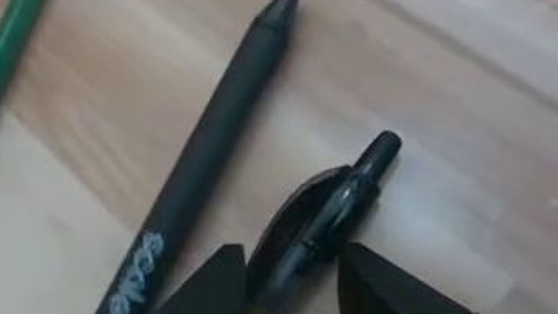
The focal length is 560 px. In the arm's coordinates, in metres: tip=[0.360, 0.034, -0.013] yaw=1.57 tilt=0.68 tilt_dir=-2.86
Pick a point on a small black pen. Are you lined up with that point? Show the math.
Small black pen: pixel (323, 226)
Going straight down, the gripper lands at: (294, 261)
Error right in the picture ≈ 0.006 m
Error up in the picture ≈ 0.007 m
Picture right, in the arm's axes = (cos(yaw), sin(yaw)) = (cos(1.57), sin(1.57)) = (0.001, 1.000)
Picture up, in the arm's axes = (-sin(yaw), cos(yaw)) = (-1.000, 0.001)
Move = error right × picture right + error up × picture up = 0.006 × (0.001, 1.000) + 0.007 × (-1.000, 0.001) = (-0.007, 0.006) m
New position = tip + move = (0.360, 0.034) + (-0.007, 0.006) = (0.353, 0.040) m
Length of the move = √((-0.007)² + 0.006²) = 0.009 m
Lined up (within 0.02 m)? 0.009 < 0.02, so yes
